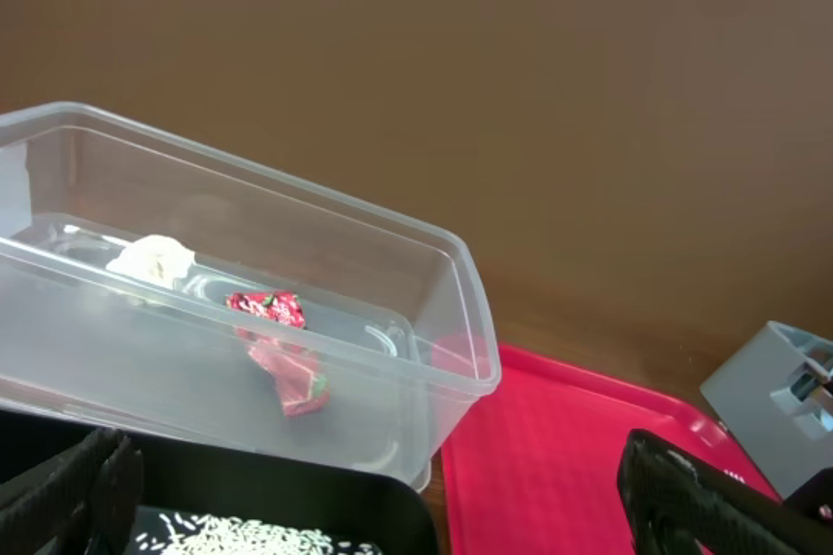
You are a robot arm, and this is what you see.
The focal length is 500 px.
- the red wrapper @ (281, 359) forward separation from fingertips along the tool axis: 13 cm
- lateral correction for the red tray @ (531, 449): right
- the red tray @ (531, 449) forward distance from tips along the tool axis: 21 cm
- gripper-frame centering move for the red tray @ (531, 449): right 11 cm, then down 21 cm
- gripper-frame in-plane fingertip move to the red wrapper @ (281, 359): left 5 cm, then down 7 cm
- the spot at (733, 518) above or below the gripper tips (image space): below
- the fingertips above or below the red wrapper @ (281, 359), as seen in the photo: below
